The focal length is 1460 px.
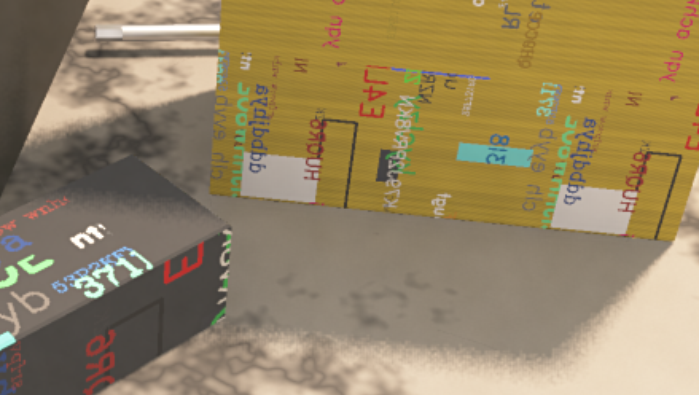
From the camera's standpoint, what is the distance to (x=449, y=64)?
0.446m

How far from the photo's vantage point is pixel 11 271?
0.383 m

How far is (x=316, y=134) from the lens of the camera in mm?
462

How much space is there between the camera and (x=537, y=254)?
1.552 ft

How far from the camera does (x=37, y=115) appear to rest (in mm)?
504

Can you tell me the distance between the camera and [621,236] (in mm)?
485

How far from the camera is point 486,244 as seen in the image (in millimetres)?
474
